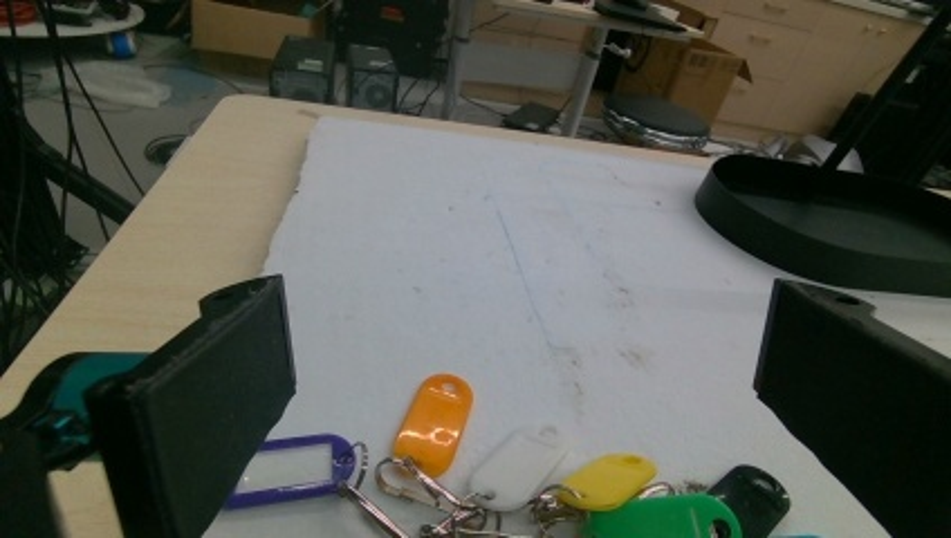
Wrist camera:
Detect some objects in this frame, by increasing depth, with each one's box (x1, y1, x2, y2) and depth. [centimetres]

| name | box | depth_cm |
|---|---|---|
| yellow key tag | [558, 453, 657, 511] | 16.3 |
| purple key tag | [224, 433, 357, 509] | 16.3 |
| white key tag | [469, 426, 567, 511] | 17.0 |
| black key tag | [709, 466, 792, 538] | 17.6 |
| orange key tag | [393, 374, 473, 477] | 18.0 |
| black tray | [695, 155, 951, 296] | 42.4 |
| black round stool | [603, 94, 711, 150] | 129.7 |
| black speaker | [269, 36, 334, 103] | 138.8 |
| black speaker | [348, 45, 399, 112] | 157.2 |
| cardboard box | [615, 40, 751, 123] | 212.3 |

